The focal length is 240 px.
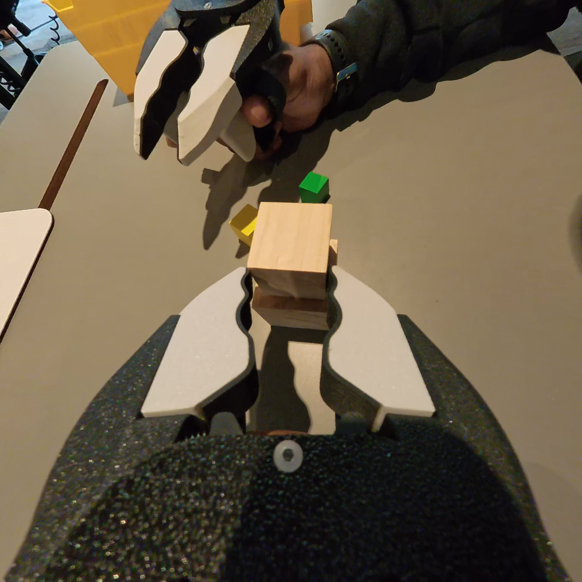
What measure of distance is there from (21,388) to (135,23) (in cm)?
41.0

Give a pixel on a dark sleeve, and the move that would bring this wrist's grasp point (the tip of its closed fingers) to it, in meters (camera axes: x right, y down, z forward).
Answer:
(441, 41), offset (0.143, -0.229, 0.089)

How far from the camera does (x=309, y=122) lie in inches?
10.01

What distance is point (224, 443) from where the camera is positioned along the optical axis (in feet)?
0.170

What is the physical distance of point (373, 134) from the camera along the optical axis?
258 mm

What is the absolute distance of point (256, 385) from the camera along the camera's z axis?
0.257 ft

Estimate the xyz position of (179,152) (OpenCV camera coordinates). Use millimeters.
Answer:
(-67, -84, 148)

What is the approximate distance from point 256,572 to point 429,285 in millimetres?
197

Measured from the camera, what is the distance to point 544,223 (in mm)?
194

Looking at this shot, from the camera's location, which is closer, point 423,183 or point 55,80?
point 423,183

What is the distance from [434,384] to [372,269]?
14.3 cm

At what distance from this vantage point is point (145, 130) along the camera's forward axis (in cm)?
15.7

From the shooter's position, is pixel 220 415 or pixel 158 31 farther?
pixel 158 31

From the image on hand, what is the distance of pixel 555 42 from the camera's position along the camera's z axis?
0.273 m

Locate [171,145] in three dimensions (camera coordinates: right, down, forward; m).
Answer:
(-0.137, -0.166, 0.280)

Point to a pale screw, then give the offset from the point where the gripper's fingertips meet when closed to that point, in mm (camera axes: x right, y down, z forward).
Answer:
(288, 456), offset (0, 45, -91)

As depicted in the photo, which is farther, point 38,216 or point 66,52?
point 66,52

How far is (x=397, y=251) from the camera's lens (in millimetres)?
205

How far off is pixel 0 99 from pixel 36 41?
1.563 meters
